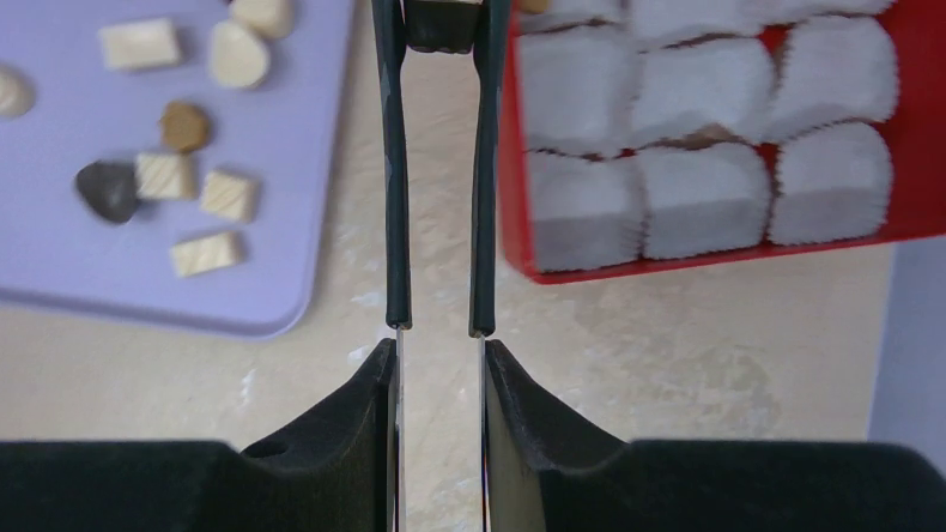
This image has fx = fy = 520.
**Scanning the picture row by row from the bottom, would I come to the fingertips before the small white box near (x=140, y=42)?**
Yes.

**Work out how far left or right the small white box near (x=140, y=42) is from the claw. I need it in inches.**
6.2in left or so.

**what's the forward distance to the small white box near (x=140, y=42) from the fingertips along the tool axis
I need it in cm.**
Around 18.9cm to go.

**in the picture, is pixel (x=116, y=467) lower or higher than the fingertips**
Pixel (x=116, y=467) is lower in the picture.

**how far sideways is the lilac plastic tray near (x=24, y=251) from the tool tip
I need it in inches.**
9.5in left, approximately.

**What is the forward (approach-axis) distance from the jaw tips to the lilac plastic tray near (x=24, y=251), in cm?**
About 12.3cm, forward only.

